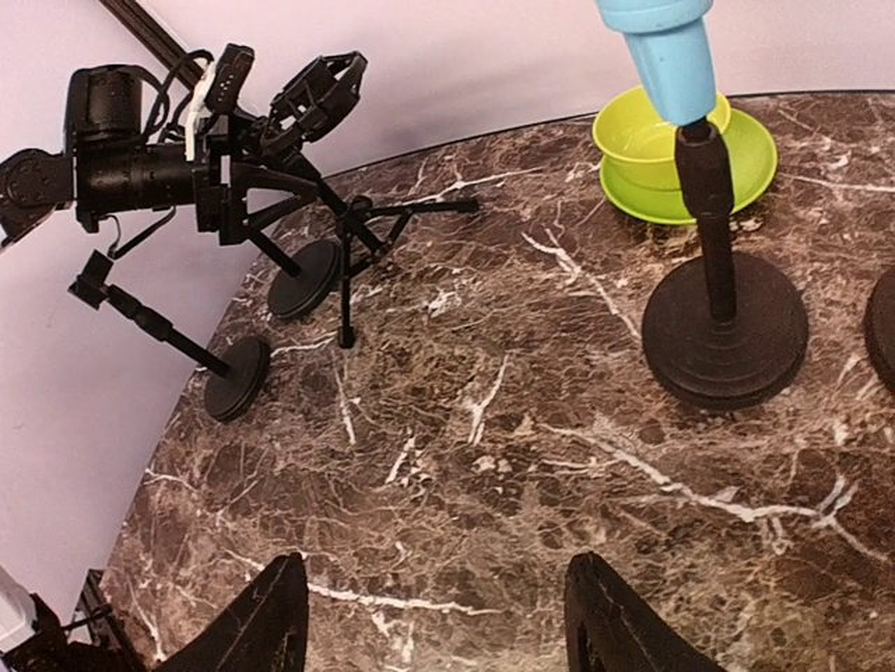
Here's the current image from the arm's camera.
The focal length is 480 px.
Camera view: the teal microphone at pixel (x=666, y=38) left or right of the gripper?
Right.
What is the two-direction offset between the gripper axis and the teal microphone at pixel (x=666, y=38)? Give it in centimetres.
Right 5.8 cm, up 11.4 cm.
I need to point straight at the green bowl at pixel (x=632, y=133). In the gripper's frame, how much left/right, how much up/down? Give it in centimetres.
Right 16.9 cm, up 8.8 cm.
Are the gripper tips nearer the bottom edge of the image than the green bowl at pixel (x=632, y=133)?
Yes.
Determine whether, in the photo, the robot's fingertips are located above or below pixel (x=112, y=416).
Below.
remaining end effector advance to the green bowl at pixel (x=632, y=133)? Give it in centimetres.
34.2 cm.
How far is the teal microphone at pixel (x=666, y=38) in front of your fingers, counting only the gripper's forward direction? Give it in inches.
2.3 in.
